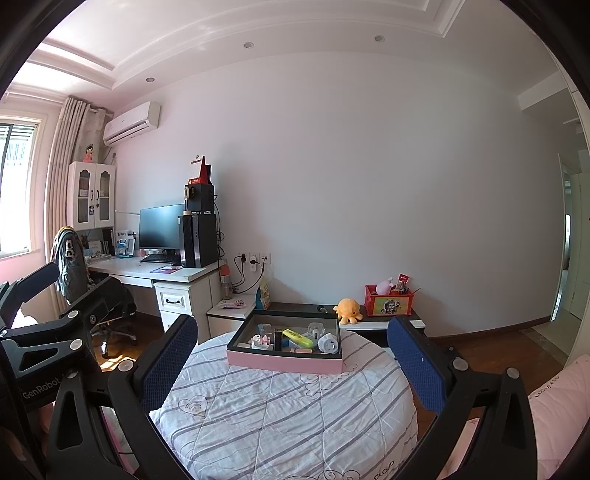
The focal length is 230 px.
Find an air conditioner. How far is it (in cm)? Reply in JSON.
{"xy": [133, 124], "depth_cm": 161.4}
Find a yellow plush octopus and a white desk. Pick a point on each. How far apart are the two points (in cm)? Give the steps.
Yellow plush octopus: at (349, 311), depth ≈ 140.2 cm
White desk: at (148, 271), depth ≈ 138.3 cm
Difference across the image ≈ 140.7 cm
Depth difference = 140.2 - 138.3 = 1.9 cm
Straight-line distance = √(difference across the image² + depth difference²) = √(140.7² + 1.9²) = 140.7 cm
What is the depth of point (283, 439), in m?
0.294
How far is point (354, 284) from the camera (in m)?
1.670
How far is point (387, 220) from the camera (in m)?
1.571
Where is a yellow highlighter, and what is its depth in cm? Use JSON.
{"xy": [298, 338], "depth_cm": 57.1}
